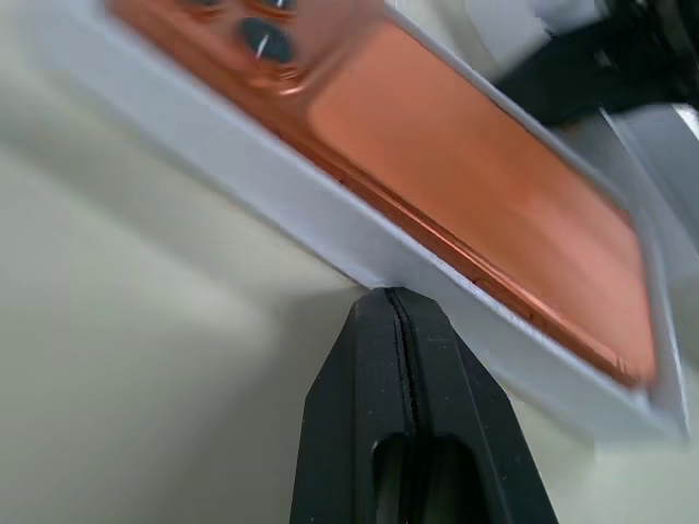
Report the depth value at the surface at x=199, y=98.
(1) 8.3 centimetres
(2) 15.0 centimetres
1
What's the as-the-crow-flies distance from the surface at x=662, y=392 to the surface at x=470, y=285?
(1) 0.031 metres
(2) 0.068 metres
2
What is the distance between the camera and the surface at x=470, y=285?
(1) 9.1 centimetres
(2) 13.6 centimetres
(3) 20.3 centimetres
1
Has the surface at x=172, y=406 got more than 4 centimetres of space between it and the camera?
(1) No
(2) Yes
2
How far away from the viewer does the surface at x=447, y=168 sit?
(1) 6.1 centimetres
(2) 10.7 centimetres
2
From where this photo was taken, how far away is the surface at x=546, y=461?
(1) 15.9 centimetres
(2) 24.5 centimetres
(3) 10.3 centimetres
3
